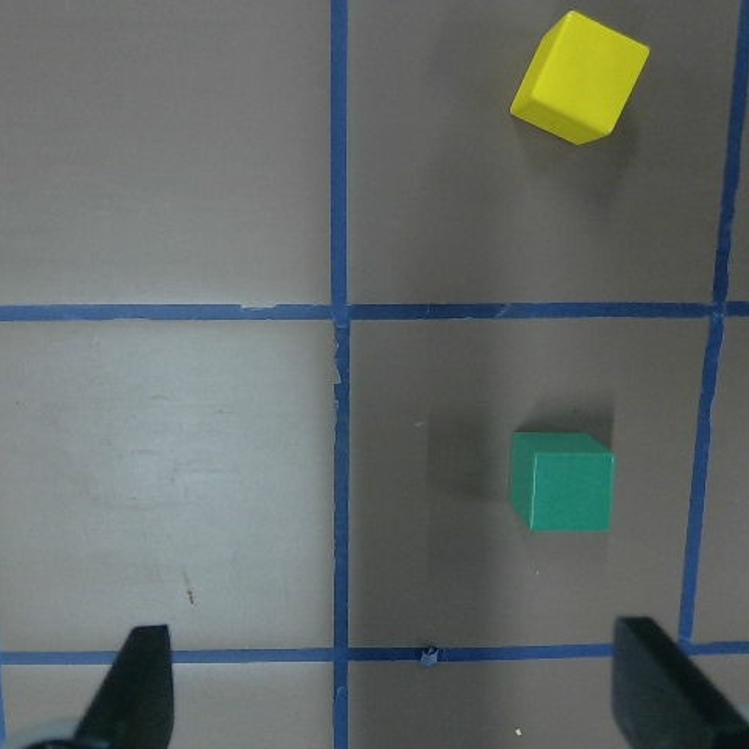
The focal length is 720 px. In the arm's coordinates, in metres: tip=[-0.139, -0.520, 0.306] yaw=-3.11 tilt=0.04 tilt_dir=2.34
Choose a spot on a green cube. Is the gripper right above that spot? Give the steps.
Green cube: at (560, 472)
Going straight down, the gripper lands at: (341, 399)
Gap right in the picture ~ 0.127 m
Gap up in the picture ~ -0.038 m
Picture right, in the arm's axes = (cos(yaw), sin(yaw)) = (cos(-3.11), sin(-3.11)) = (-1.000, -0.032)
Picture up, in the arm's axes = (-sin(yaw), cos(yaw)) = (0.032, -1.000)
Move = gap right * picture right + gap up * picture up = 0.127 * (-1.000, -0.032) + (-0.038) * (0.032, -1.000) = (-0.128, 0.034) m
New position = tip + move = (-0.139, -0.520) + (-0.128, 0.034) = (-0.267, -0.486) m
Length of the move = sqrt((-0.128)**2 + 0.034**2) = 0.132 m
Lined up (within 0.02 m)? 0.132 >= 0.02, so no
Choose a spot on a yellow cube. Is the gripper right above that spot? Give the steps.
Yellow cube: at (584, 70)
Going straight down, the gripper lands at: (341, 399)
Gap right in the picture ~ 0.130 m
Gap up in the picture ~ 0.185 m
Picture right, in the arm's axes = (cos(yaw), sin(yaw)) = (cos(-3.11), sin(-3.11)) = (-1.000, -0.032)
Picture up, in the arm's axes = (-sin(yaw), cos(yaw)) = (0.032, -1.000)
Move = gap right * picture right + gap up * picture up = 0.130 * (-1.000, -0.032) + 0.185 * (0.032, -1.000) = (-0.124, -0.189) m
New position = tip + move = (-0.139, -0.520) + (-0.124, -0.189) = (-0.263, -0.709) m
Length of the move = sqrt((-0.124)**2 + (-0.189)**2) = 0.226 m
Lined up (within 0.02 m)? 0.226 >= 0.02, so no
